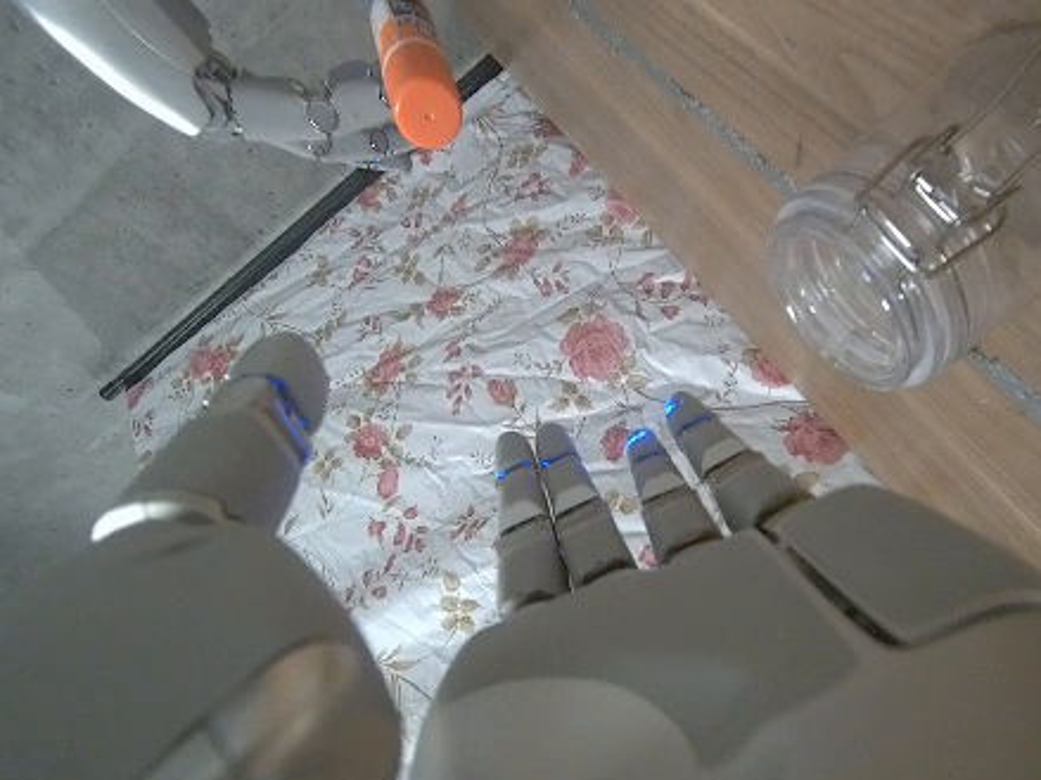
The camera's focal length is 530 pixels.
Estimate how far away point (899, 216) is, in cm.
14.7
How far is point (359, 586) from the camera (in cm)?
65.1
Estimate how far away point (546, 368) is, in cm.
66.2
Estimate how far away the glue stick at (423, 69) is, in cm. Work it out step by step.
Real size ~ 2.4 cm
Edge pixels: (383, 82), (446, 63)
Size in pixels = sqrt((446 - 383)**2 + (82 - 63)**2) = 66 px
Depth = focal length * real size / size in pixels = 530 * 2.4 / 66 = 19.3 cm
